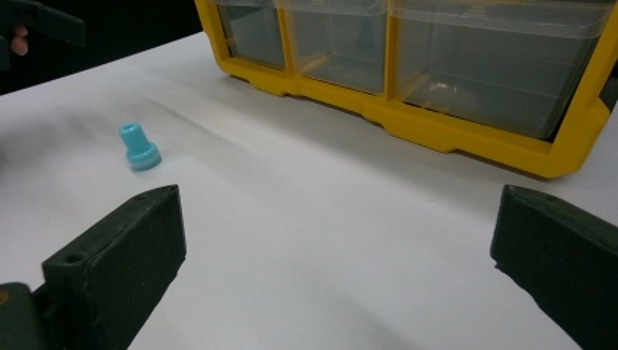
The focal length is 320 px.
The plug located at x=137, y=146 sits 10.3 in from the camera.
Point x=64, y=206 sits 9.6 in from the camera.
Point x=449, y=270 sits 6.4 in from the camera.
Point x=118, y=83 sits 18.0 in from the camera.
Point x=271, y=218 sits 8.2 in from the camera.
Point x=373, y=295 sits 6.2 in from the camera.
